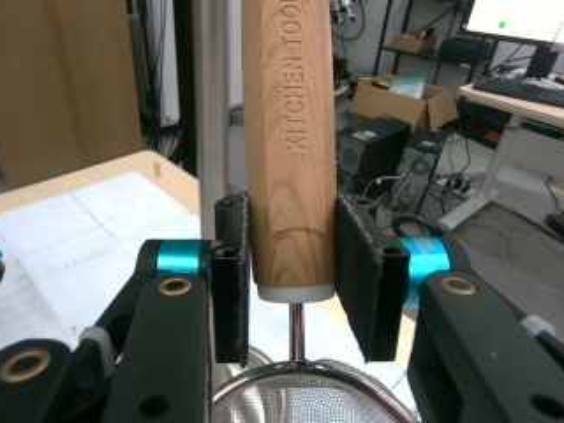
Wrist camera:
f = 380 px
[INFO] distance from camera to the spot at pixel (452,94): 2.8 m
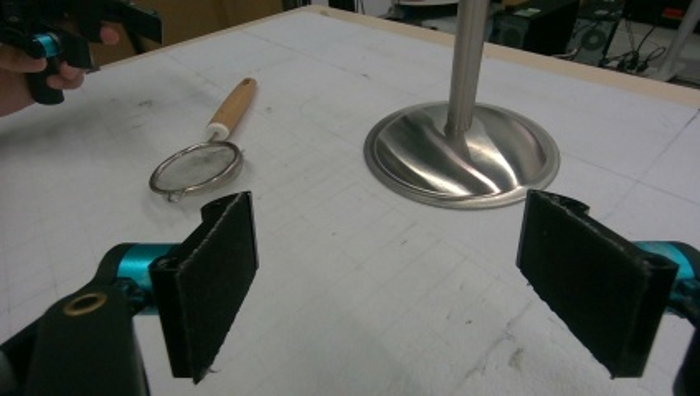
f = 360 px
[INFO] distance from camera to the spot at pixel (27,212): 0.3 m
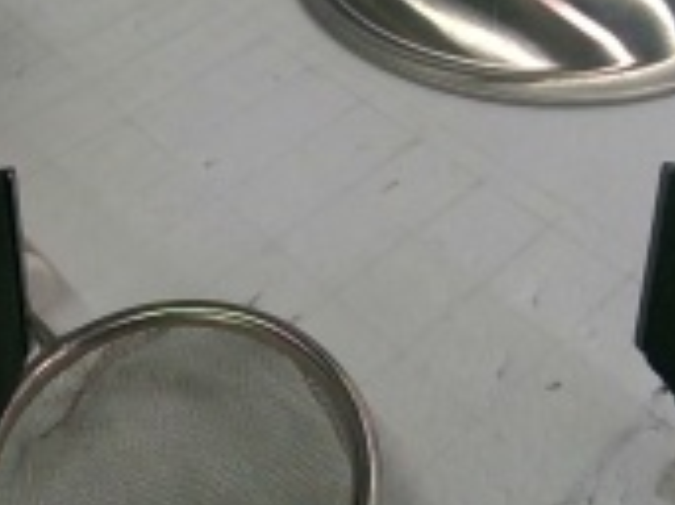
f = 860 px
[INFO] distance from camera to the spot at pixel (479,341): 0.2 m
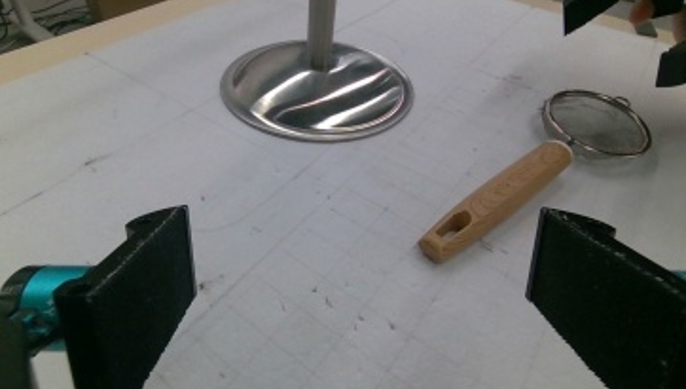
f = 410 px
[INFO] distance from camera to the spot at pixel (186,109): 0.3 m
